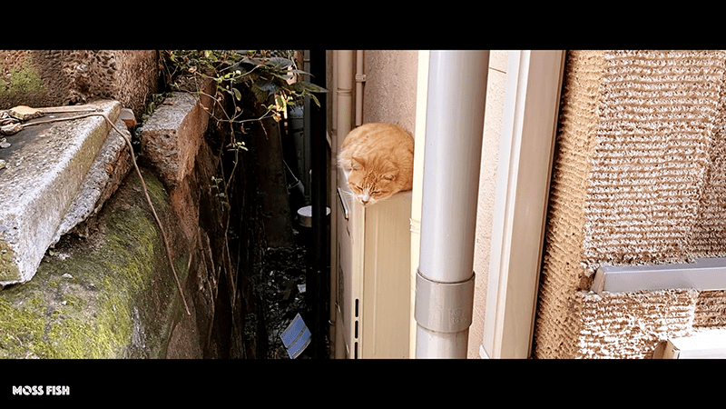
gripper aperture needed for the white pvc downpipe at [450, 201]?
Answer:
Side to side, the width of the white pvc downpipe at [450, 201] is about 0.08 m.
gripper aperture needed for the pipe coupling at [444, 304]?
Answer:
Side to side, the width of the pipe coupling at [444, 304] is about 0.09 m.
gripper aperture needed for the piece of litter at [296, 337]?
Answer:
Side to side, the width of the piece of litter at [296, 337] is about 0.12 m.
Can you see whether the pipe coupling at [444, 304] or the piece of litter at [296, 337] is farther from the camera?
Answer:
Of the pipe coupling at [444, 304] and the piece of litter at [296, 337], the one farther from the camera is the piece of litter.
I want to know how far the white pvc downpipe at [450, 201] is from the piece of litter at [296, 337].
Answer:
As the crow flies, the white pvc downpipe at [450, 201] to the piece of litter at [296, 337] is 1.97 m.
